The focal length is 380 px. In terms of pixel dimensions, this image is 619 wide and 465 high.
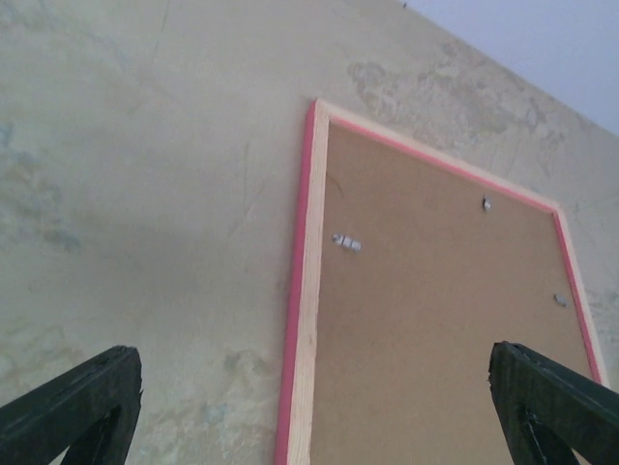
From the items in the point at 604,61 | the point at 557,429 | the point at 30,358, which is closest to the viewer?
the point at 557,429

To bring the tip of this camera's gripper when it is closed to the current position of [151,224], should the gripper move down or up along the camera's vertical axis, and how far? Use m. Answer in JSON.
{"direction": "up", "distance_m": 0.040}

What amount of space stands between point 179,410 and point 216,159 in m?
0.17

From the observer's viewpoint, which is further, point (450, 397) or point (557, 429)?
point (450, 397)

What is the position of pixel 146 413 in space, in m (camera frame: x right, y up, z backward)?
(-0.089, -0.097, -0.202)

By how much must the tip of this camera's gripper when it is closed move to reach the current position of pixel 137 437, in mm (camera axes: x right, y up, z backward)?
(-92, -72, -100)

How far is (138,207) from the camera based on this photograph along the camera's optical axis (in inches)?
9.50

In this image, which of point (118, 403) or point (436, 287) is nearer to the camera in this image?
point (118, 403)

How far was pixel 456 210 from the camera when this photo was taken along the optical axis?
1.219 ft

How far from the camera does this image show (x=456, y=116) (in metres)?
0.45

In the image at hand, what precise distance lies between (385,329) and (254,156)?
16.6 centimetres

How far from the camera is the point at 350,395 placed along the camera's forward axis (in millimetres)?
248

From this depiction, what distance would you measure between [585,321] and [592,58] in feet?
1.30

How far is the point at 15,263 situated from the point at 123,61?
163mm

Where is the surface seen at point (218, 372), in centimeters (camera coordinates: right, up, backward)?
(-5.6, -8.3, -22.6)

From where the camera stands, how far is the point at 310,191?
0.961ft

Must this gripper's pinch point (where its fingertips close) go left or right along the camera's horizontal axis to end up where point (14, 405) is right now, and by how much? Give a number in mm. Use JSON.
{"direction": "left", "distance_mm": 52}

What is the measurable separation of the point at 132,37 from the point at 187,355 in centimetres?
24.1

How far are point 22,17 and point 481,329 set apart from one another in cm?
42.1

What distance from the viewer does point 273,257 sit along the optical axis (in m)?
0.27

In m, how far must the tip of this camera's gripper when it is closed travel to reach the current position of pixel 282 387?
0.16

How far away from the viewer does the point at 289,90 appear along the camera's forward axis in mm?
342

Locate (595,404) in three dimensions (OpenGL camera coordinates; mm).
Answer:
(47, -28, -61)

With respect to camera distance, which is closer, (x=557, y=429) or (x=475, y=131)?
(x=557, y=429)

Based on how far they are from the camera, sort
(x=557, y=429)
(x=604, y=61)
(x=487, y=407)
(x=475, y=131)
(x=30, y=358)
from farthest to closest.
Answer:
(x=604, y=61), (x=475, y=131), (x=487, y=407), (x=30, y=358), (x=557, y=429)

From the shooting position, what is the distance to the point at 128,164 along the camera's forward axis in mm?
249

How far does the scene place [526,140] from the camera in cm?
51.0
